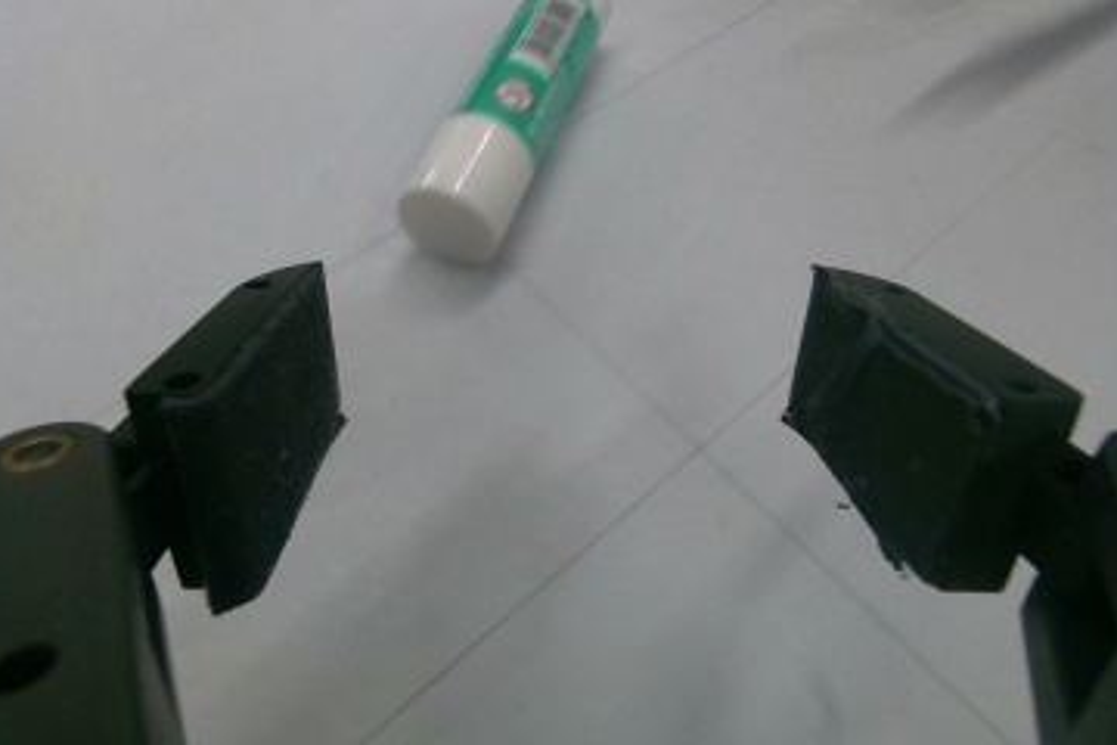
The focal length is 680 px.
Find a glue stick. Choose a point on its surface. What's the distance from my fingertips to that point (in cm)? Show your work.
Where the fingertips would meet: pixel (551, 343), depth ≈ 10.8 cm
Glue stick: pixel (510, 131), depth ≈ 15.9 cm
Ahead = object depth − fingertip depth = 15.9 − 10.8 = 5.1 cm
Right of the fingertips ≈ -0.7 cm
Down from the fingertips ≈ -5.2 cm
Straight-line distance = √(ahead² + right² + down²) = √(5.1² + (-0.7)² + (-5.2)²) = 7.3 cm
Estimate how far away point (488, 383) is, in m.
0.152
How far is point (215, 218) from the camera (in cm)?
17.9
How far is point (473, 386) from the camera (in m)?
0.152
